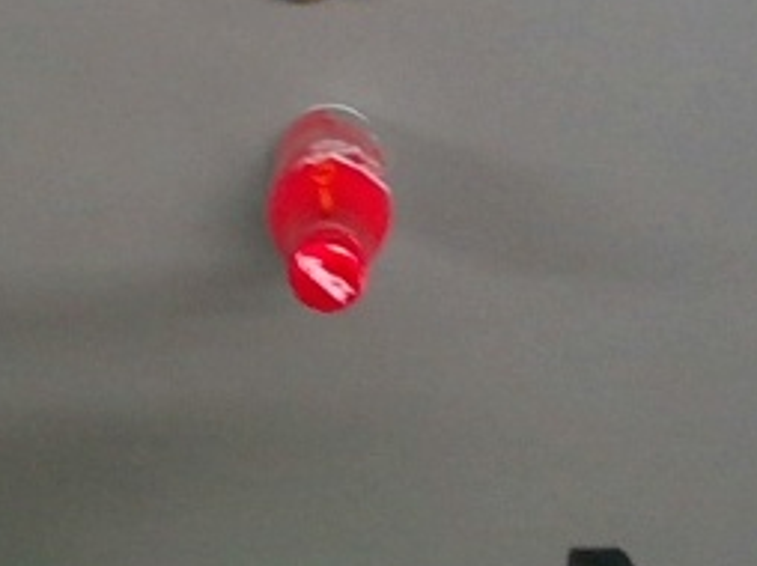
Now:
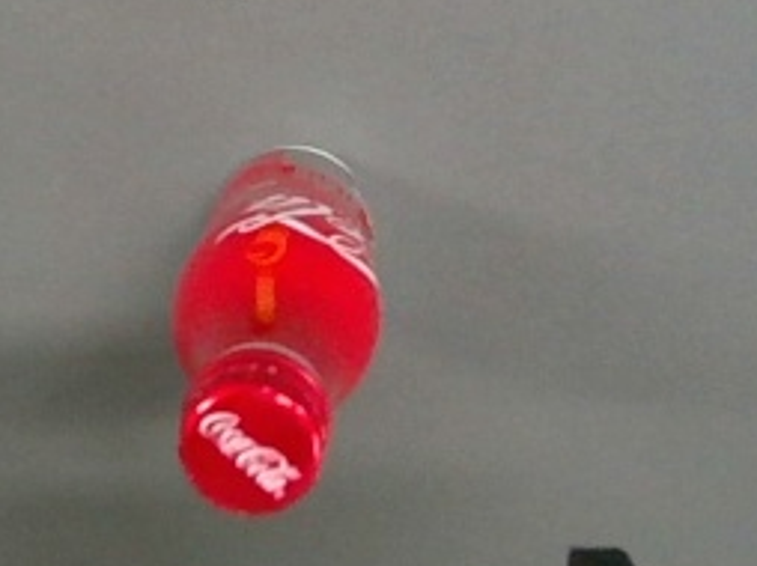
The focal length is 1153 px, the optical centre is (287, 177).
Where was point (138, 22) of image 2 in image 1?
[226, 23]
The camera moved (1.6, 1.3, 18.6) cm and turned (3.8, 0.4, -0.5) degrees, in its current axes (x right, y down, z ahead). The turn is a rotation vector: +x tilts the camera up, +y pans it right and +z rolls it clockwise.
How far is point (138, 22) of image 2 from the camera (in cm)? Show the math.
In image 1: (226, 23)
Lens distortion: small
Corrected for the turn = (226, 23) rotated by (-3.8, -0.4, 0.5) degrees = (219, 100)
Parallax in x = 219 - 138 = 81 px
Pixels from centre = 219 - 287 = -68 px
Depth = (focal length · move right - pixels from centre · move ahead) / parallax = (1153 · 1.6 - (-68) · 18.6) / 81 = (1844.8 - (-1264.8)) / 81 = 3109.6 / 81 = 38.4 cm
